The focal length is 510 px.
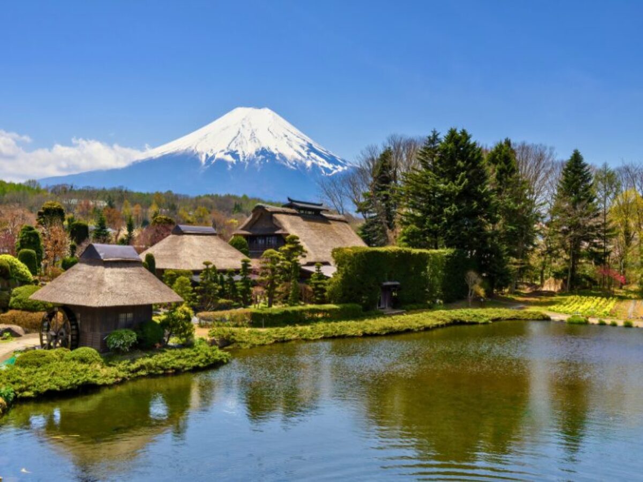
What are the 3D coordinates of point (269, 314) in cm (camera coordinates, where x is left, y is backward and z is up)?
(302, -2928, -423)

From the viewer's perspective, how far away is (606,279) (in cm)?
5362

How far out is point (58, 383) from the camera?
55.1 ft

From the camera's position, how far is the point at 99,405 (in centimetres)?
1634

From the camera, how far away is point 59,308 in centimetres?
2106

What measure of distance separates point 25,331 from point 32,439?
14.0 metres

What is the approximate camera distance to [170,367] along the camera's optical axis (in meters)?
20.1

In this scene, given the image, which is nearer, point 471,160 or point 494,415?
point 494,415

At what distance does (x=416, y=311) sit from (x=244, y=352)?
18.0m

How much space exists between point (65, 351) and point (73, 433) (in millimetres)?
6073

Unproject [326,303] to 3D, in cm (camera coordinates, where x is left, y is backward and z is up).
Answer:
(-36, -3531, -436)

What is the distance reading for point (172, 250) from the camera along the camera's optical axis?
129 feet

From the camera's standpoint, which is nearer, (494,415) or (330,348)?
(494,415)

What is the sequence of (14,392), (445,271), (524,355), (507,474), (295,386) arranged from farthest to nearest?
(445,271), (524,355), (295,386), (14,392), (507,474)

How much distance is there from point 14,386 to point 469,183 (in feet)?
130

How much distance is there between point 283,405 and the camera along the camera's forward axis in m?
16.6

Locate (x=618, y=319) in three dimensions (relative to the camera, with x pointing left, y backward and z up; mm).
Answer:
(-21929, -37406, -5844)

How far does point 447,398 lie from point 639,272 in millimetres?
37690

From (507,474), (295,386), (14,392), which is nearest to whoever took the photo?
(507,474)

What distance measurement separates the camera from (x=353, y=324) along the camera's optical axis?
101ft

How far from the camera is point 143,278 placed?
22.9m

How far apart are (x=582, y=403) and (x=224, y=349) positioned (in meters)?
15.6
